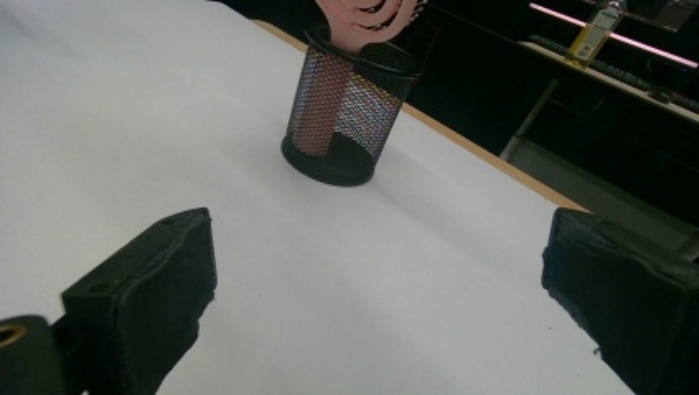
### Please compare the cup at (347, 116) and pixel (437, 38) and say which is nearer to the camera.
The cup at (347, 116) is the nearer one.

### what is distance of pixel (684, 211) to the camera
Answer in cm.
Depth: 139.7 cm.

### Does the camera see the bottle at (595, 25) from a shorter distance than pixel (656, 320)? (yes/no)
no

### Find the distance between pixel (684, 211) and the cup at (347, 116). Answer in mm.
1754 mm

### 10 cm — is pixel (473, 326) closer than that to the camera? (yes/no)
no

